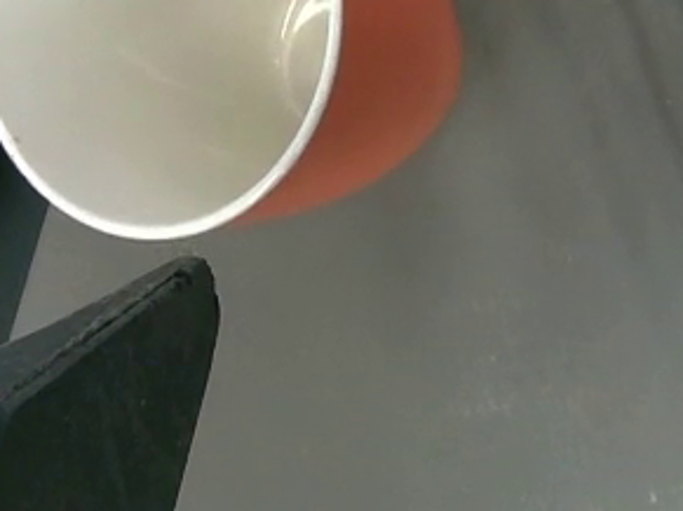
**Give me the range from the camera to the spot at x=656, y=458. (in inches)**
9.6in from the camera.

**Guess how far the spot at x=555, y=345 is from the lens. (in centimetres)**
The depth is 25.1cm.

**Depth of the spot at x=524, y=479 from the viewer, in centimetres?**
Around 26.0cm.

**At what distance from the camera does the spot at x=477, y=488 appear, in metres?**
I'd estimate 0.267m.

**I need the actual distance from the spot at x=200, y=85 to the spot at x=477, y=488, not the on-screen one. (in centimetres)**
They're about 13.6cm apart.

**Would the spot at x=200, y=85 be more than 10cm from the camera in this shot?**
yep

